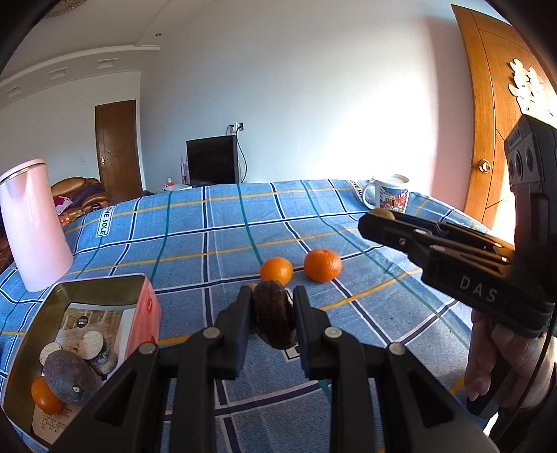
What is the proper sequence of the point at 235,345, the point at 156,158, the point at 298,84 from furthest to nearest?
the point at 156,158 > the point at 298,84 > the point at 235,345

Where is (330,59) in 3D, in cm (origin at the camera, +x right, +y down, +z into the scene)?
(36.6, -113.3, 95.5)

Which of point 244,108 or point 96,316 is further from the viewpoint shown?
point 244,108

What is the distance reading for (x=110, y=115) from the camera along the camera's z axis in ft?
8.704

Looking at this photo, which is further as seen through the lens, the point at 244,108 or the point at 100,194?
the point at 100,194

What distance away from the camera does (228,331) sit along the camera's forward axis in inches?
3.19

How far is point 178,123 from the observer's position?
2263 millimetres

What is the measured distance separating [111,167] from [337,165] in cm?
407.2

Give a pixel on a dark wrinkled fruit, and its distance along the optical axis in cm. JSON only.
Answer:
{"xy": [273, 319], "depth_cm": 10.4}

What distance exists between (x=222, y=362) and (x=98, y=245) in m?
0.421

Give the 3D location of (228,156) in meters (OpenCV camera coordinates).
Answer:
(-0.348, -0.651, 1.590)

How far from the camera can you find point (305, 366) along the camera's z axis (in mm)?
70

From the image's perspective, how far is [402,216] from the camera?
147 mm

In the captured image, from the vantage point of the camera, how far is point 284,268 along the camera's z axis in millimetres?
243

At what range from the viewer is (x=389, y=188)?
1.346ft

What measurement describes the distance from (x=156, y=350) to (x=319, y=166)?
4.661 ft

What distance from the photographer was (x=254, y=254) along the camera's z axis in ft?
1.032

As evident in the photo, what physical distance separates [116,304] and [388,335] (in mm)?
304

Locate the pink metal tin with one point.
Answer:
(87, 315)
